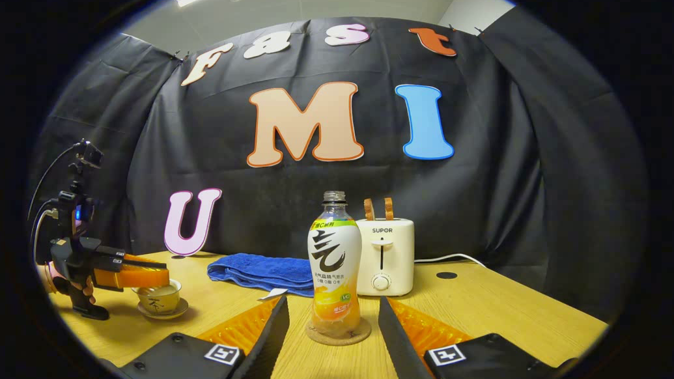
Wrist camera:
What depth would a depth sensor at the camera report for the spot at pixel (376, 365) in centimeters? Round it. 15 centimeters
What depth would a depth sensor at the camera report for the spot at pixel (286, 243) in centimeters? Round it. 71 centimeters
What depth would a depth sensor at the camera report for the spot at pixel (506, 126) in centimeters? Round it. 58 centimeters
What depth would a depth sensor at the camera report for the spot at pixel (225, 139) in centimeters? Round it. 73 centimeters
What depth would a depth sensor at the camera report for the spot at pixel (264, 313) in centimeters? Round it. 10 centimeters
